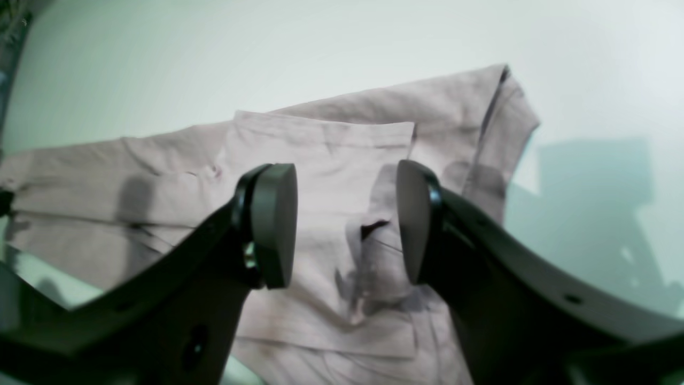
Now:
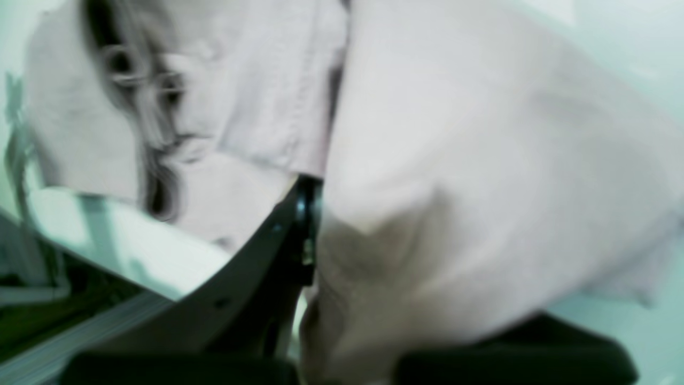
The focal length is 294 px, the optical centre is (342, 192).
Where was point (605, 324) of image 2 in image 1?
out of view
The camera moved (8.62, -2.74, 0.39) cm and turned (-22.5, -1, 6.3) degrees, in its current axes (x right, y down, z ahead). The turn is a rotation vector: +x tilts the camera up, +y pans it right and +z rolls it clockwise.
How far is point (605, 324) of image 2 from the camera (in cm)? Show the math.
In image 1: out of view, so can't triangulate
Depth: about 12.6 cm
